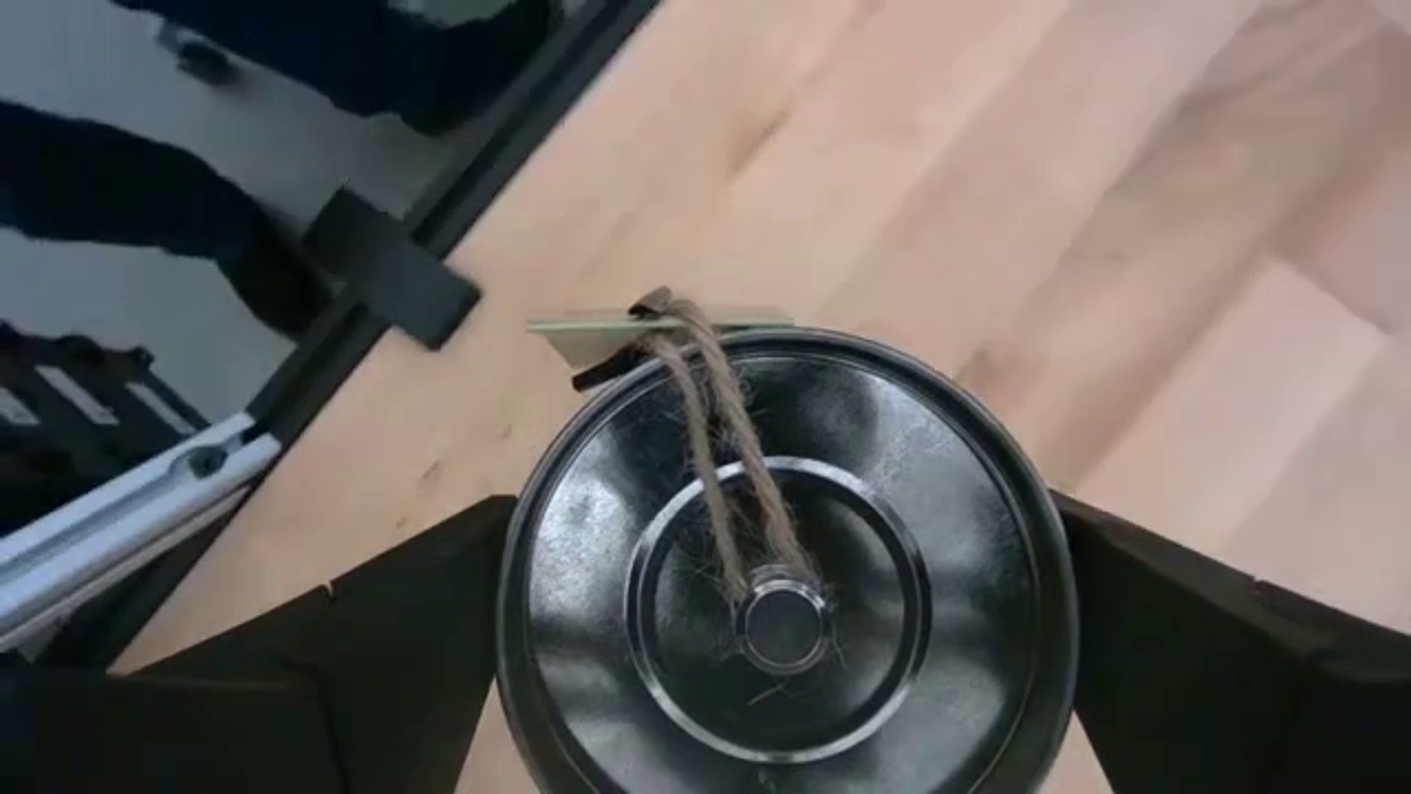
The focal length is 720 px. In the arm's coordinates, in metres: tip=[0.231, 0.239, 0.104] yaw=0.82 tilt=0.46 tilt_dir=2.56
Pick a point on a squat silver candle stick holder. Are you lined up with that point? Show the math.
Squat silver candle stick holder: at (785, 585)
Spot straight below the gripper: (769, 524)
Error right in the picture ≈ 0.002 m
Error up in the picture ≈ -0.006 m
Picture right, in the arm's axes = (cos(yaw), sin(yaw)) = (cos(0.82), sin(0.82)) = (0.682, 0.731)
Picture up, in the arm's axes = (-sin(yaw), cos(yaw)) = (-0.731, 0.682)
Move = error right × picture right + error up × picture up = 0.002 × (0.682, 0.731) + (-0.006) × (-0.731, 0.682) = (0.006, -0.003) m
Goal = tip + move = (0.231, 0.239) + (0.006, -0.003) = (0.237, 0.236) m
Distance to move = √(0.006² + (-0.003)²) = 0.007 m
Lined up (within 0.02 m)? 0.007 < 0.02, so yes
